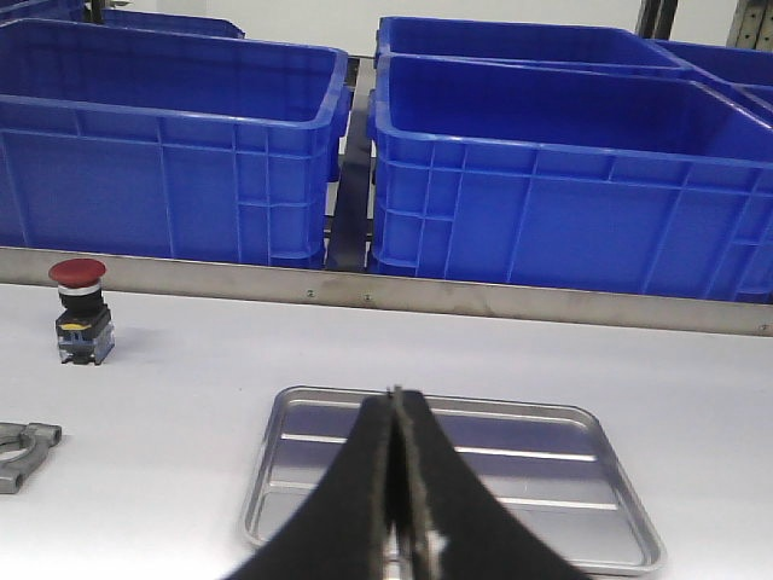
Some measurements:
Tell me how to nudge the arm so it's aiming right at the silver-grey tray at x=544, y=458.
Right by 105 millimetres and down by 188 millimetres
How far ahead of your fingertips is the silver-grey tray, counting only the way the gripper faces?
About 240 millimetres
